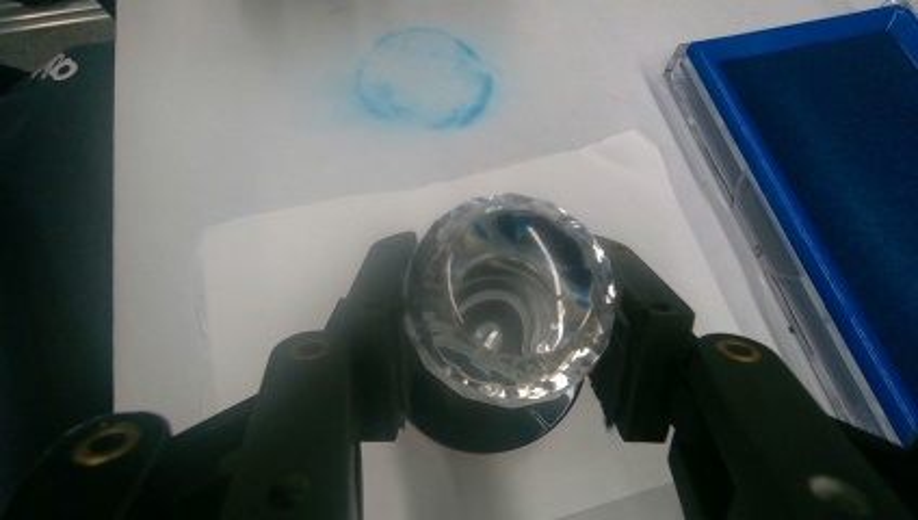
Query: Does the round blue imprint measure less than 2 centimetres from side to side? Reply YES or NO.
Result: NO.
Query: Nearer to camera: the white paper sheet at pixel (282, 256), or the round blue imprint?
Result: The white paper sheet.
